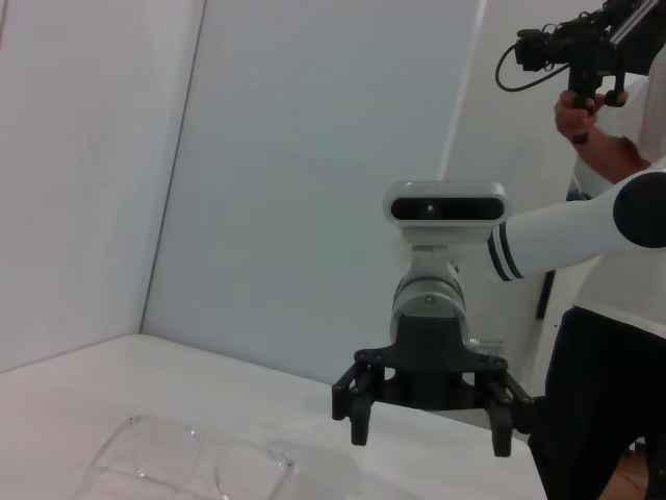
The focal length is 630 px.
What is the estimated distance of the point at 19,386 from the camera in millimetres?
664

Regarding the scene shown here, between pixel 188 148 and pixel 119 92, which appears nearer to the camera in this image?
pixel 119 92

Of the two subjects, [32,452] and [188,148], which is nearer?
[32,452]

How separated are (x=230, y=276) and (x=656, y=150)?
2.442ft

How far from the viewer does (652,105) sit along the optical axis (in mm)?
1078

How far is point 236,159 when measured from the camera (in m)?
0.951

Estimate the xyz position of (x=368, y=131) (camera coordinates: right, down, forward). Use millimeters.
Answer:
(61, -176, 917)

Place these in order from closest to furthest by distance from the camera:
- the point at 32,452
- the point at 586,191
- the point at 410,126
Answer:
the point at 32,452 → the point at 410,126 → the point at 586,191

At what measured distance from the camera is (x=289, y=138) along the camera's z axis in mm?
936

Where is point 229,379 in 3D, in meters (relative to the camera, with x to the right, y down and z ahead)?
(-0.130, 0.170, 0.852)

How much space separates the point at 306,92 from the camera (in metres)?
0.928

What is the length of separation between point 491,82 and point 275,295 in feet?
3.978

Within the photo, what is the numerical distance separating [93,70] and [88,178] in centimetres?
12.5

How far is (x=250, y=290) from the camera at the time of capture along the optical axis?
958mm

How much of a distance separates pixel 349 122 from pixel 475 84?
107.6 centimetres

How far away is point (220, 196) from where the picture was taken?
0.959 metres

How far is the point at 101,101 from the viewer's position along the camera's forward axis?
0.747m

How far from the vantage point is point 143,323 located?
0.984 meters

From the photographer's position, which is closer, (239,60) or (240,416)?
(240,416)

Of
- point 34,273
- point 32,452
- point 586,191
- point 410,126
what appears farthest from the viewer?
point 586,191

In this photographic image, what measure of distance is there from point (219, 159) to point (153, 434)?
0.460 metres

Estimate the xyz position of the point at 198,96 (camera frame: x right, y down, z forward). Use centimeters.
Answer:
(-19.2, -23.5, 95.5)

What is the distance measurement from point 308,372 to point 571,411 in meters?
0.524
